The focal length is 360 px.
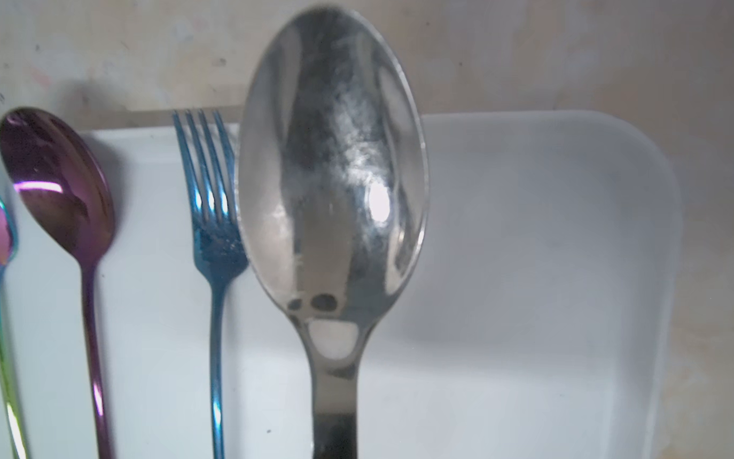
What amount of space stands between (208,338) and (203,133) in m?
0.075

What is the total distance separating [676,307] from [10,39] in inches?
10.43

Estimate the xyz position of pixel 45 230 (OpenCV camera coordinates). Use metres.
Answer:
(-0.120, 0.000, 0.125)

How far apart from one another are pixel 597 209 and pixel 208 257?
14.1 centimetres

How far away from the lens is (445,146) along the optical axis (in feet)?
0.431

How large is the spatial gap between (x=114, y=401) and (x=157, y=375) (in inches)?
0.98

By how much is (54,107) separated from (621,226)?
0.703 ft

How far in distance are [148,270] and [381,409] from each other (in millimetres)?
107

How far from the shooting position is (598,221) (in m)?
0.131

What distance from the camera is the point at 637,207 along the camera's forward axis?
0.130m

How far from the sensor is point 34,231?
138 mm

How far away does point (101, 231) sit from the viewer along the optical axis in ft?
0.433

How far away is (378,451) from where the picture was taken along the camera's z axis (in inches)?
5.55

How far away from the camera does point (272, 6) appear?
13.1cm

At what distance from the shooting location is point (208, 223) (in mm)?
132

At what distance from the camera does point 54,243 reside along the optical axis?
0.455ft

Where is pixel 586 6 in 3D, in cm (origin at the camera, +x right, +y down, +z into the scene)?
(7.1, -6.7, 12.8)

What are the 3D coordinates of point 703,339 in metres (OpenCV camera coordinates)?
(0.120, 0.037, 0.135)
